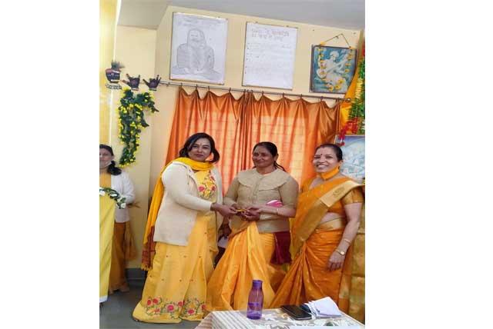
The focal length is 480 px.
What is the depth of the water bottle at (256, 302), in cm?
185.8
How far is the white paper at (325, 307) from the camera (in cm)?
187.7
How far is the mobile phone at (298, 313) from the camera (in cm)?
184.5
